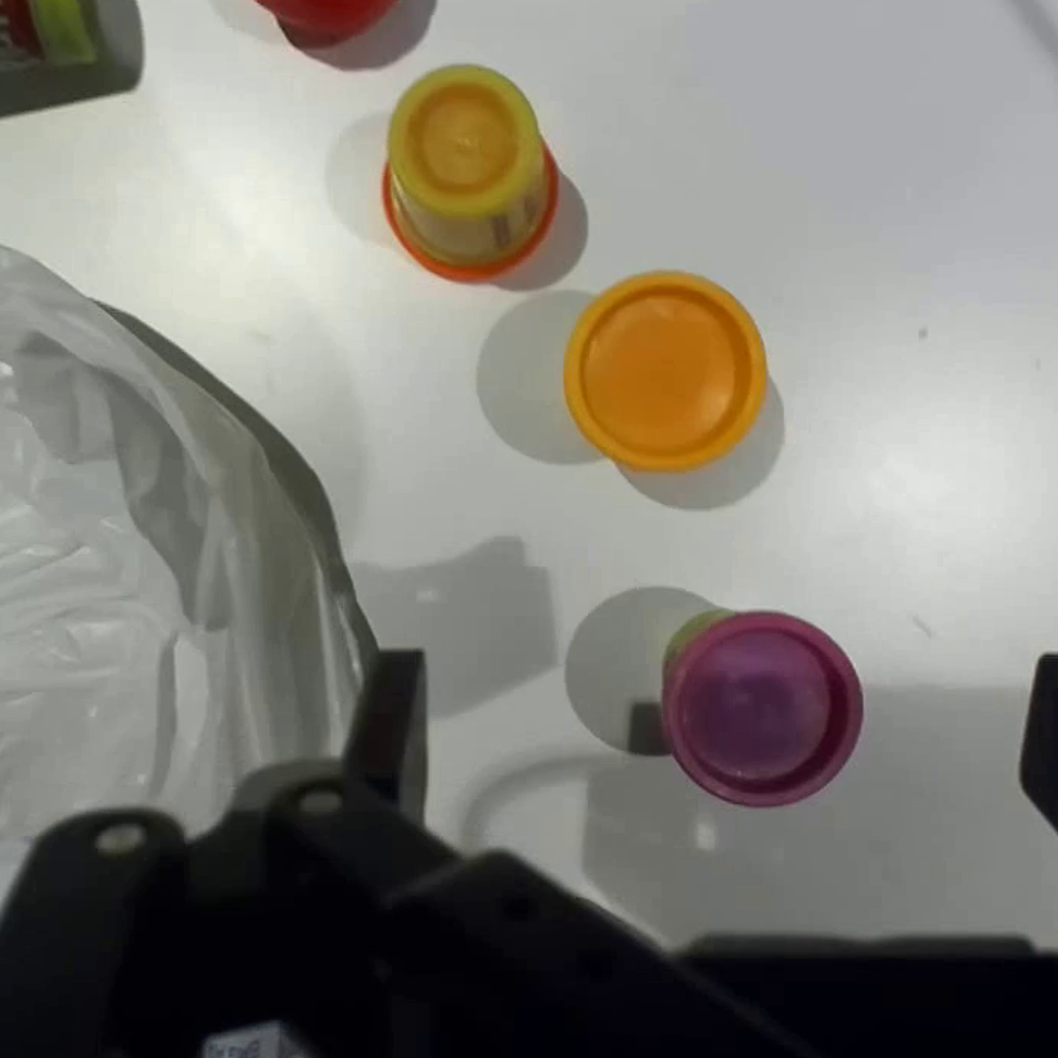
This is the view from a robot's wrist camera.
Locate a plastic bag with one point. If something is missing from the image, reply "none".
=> column 222, row 513
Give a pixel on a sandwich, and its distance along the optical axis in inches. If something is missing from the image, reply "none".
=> none
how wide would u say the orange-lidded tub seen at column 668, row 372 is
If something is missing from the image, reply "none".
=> 2.0 in
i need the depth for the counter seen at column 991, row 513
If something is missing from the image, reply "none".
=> 13.3 in
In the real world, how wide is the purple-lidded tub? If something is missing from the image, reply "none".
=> 1.9 in
